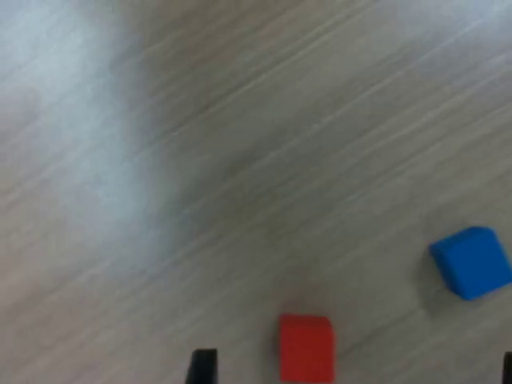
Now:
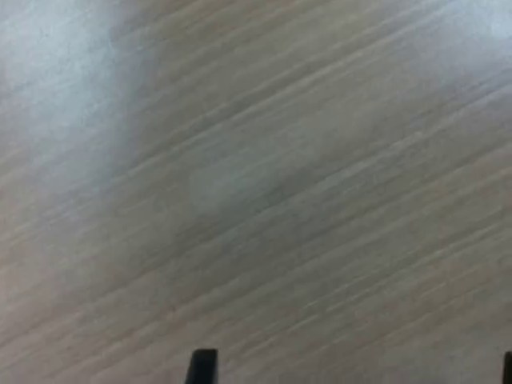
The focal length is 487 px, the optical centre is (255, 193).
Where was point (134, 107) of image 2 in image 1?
[131, 113]
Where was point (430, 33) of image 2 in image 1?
[332, 46]
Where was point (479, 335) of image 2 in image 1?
[380, 252]
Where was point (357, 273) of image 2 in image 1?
[294, 216]
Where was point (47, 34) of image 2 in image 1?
[66, 67]
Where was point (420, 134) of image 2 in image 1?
[330, 117]
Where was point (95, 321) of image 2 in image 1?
[116, 264]
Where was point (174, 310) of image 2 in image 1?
[170, 252]
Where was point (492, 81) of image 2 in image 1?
[377, 76]
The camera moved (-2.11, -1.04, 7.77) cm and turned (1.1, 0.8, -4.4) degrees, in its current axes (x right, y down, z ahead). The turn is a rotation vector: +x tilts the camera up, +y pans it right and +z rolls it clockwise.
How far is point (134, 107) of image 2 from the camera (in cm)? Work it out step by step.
Same point in image 1: (131, 113)
Lens distortion: small
Without the rotation = (131, 113) rotated by (-1.1, -0.8, 4.4) degrees = (130, 113)
Parallax in y = 113 − 107 = 6 px, too small to triangulate
Depth ≈ 18.2 cm
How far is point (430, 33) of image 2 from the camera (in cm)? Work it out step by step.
Same point in image 1: (332, 46)
Lens distortion: small
Without the rotation = (332, 46) rotated by (-1.1, -0.8, 4.4) degrees = (335, 62)
Parallax in x = 335 − 430 = -95 px
Pixels from centre = 335 − 255 = 80 px
Depth = (focal length × move right − pixels from centre × move ahead) / parallax = (487 × (-2.11) − 80 × 7.77) / (-95) = (-1027.57 − 621.6) / (-95) = -1649.17 / (-95) = 17.4 cm
